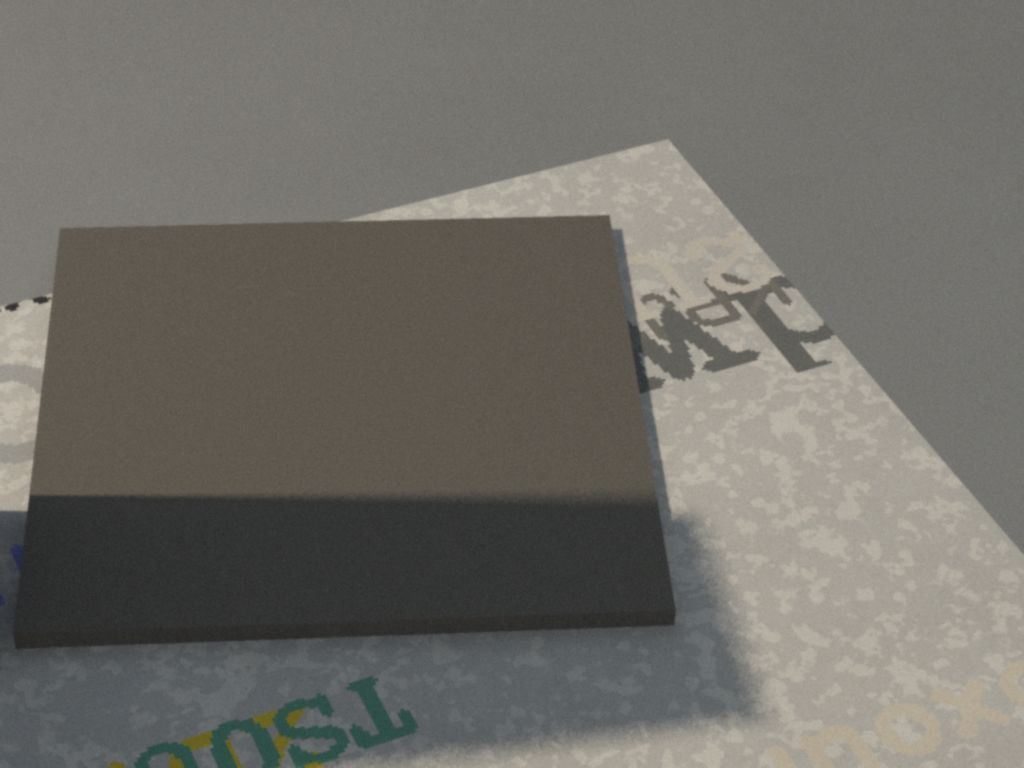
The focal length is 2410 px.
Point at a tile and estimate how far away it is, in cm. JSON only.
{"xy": [339, 436], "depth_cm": 42.7}
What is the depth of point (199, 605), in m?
0.395
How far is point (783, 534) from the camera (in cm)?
41.6
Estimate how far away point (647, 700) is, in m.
0.386
